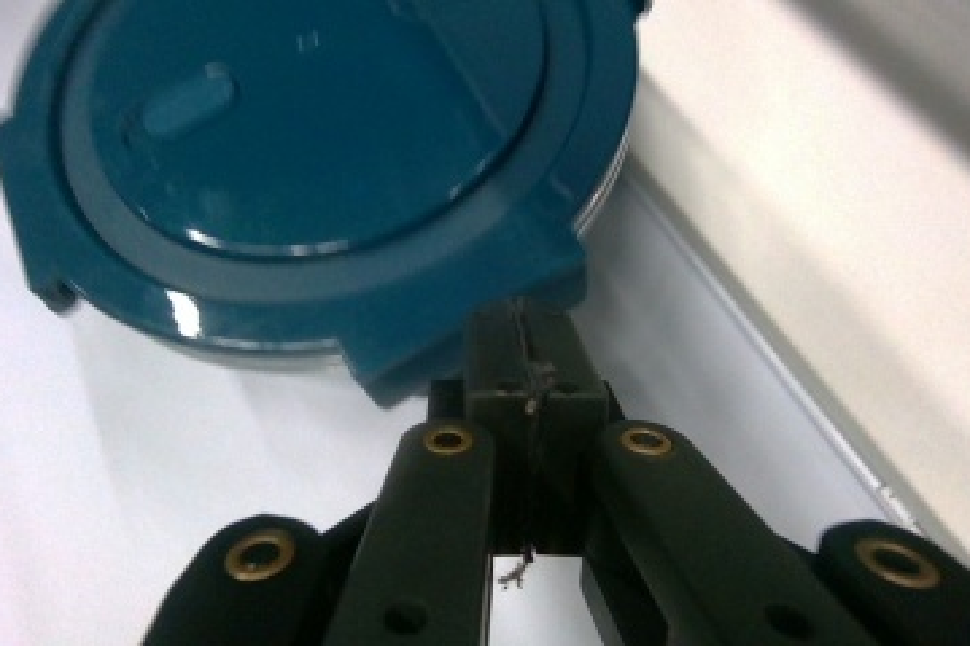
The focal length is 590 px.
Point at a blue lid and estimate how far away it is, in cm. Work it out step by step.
Position in the image: (303, 170)
Opposite edges: (9, 201), (588, 201)
Span in pixels = 588 − 9 = 579 px
Real span ≈ 12.8 cm
Distance from the camera = focal length × real span / span in pixels = 590 × 12.8 / 579 = 13.0 cm
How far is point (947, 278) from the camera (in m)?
0.16
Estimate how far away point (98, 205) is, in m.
0.13
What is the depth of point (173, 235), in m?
0.12
